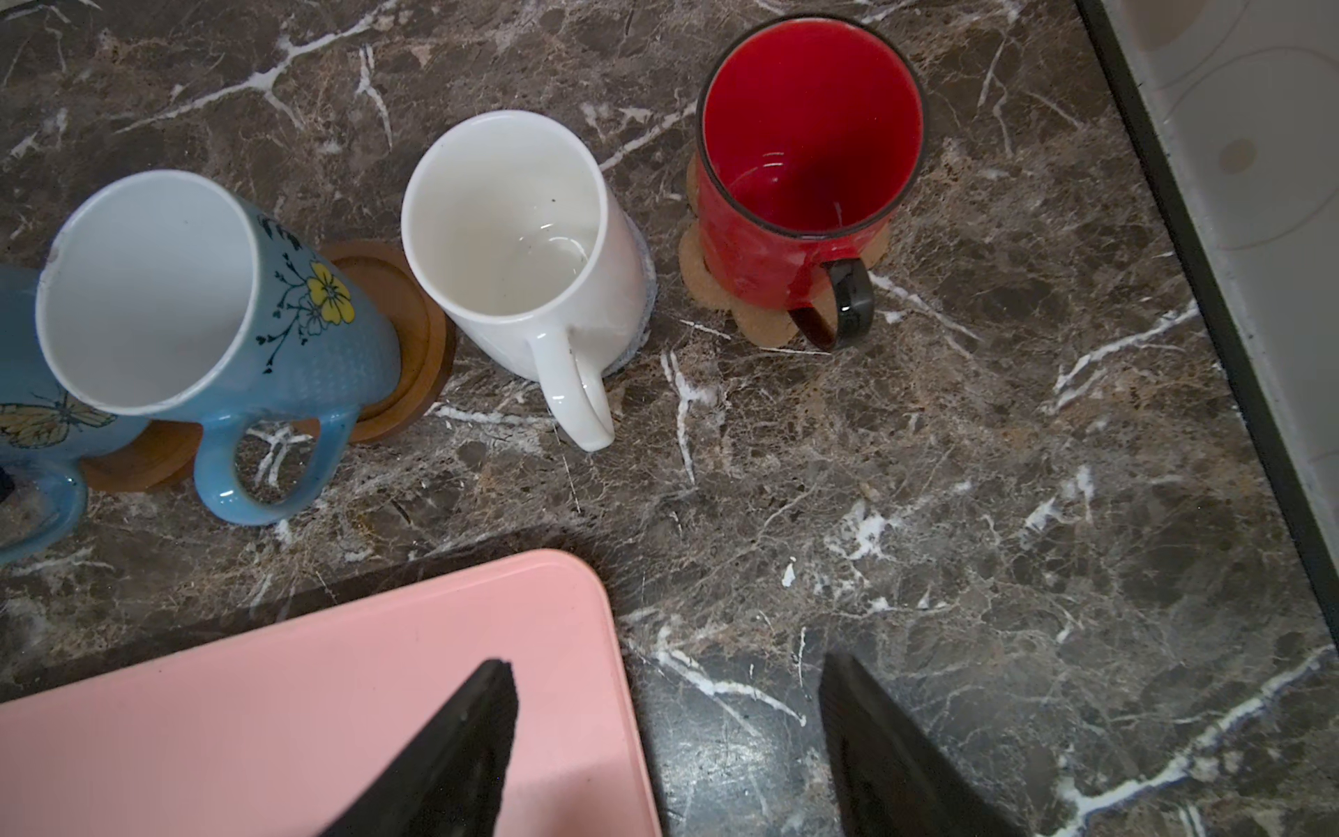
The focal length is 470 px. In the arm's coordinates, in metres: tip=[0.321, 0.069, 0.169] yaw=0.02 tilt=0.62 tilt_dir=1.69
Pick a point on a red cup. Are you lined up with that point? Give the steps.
Red cup: pixel (804, 189)
Going straight down, the gripper lands at: (686, 564)
Offset right in the picture ~ 0.066 m
Offset up in the picture ~ 0.187 m
Picture right, in the arm's axes = (cos(yaw), sin(yaw)) = (cos(0.02), sin(0.02)) = (1.000, 0.020)
Picture up, in the arm's axes = (-sin(yaw), cos(yaw)) = (-0.020, 1.000)
Move = offset right * picture right + offset up * picture up = 0.066 * (1.000, 0.020) + 0.187 * (-0.020, 1.000) = (0.062, 0.188) m
New position = tip + move = (0.321, 0.069) + (0.062, 0.188) = (0.383, 0.257) m
Distance to move = sqrt(0.062**2 + 0.188**2) = 0.198 m
Lined up (within 0.02 m)? 0.198 >= 0.02, so no
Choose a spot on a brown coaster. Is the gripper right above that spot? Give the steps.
Brown coaster: pixel (145, 452)
Going straight down, the gripper lands at: (686, 564)
Offset right in the picture ~ -0.304 m
Offset up in the picture ~ 0.058 m
Picture right, in the arm's axes = (cos(yaw), sin(yaw)) = (cos(0.02), sin(0.02)) = (1.000, 0.020)
Picture up, in the arm's axes = (-sin(yaw), cos(yaw)) = (-0.020, 1.000)
Move = offset right * picture right + offset up * picture up = -0.304 * (1.000, 0.020) + 0.058 * (-0.020, 1.000) = (-0.305, 0.052) m
New position = tip + move = (0.321, 0.069) + (-0.305, 0.052) = (0.016, 0.121) m
Distance to move = sqrt((-0.305)**2 + 0.052**2) = 0.309 m
Lined up (within 0.02 m)? 0.309 >= 0.02, so no
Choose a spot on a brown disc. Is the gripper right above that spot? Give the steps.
Brown disc: pixel (413, 347)
Going straight down, the gripper lands at: (686, 564)
Offset right in the picture ~ -0.152 m
Offset up in the picture ~ 0.111 m
Picture right, in the arm's axes = (cos(yaw), sin(yaw)) = (cos(0.02), sin(0.02)) = (1.000, 0.020)
Picture up, in the arm's axes = (-sin(yaw), cos(yaw)) = (-0.020, 1.000)
Move = offset right * picture right + offset up * picture up = -0.152 * (1.000, 0.020) + 0.111 * (-0.020, 1.000) = (-0.154, 0.108) m
New position = tip + move = (0.321, 0.069) + (-0.154, 0.108) = (0.167, 0.177) m
Distance to move = sqrt((-0.154)**2 + 0.108**2) = 0.188 m
Lined up (within 0.02 m)? 0.188 >= 0.02, so no
